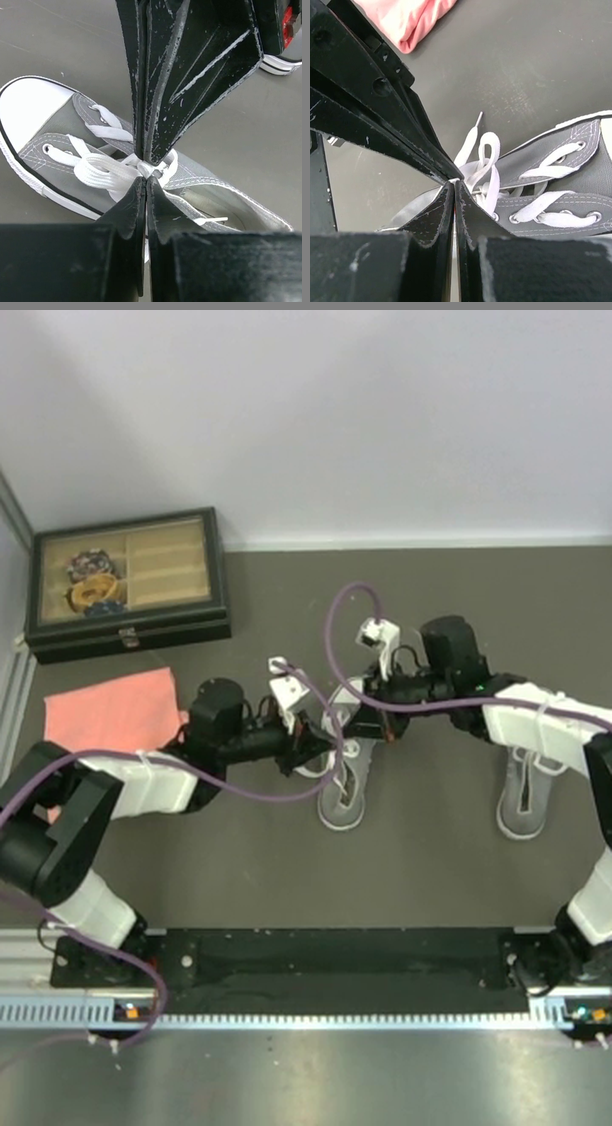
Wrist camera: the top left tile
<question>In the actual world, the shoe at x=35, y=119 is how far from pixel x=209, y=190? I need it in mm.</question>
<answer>149 millimeters</answer>
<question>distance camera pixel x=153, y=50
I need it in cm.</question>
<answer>10.1 centimeters</answer>
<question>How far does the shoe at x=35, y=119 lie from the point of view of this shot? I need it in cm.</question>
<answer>19.2 centimeters</answer>
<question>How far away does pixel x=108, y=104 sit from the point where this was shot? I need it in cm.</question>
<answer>26.2 centimeters</answer>
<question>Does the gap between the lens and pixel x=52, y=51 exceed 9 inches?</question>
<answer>yes</answer>
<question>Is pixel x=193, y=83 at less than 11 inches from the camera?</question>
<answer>yes</answer>
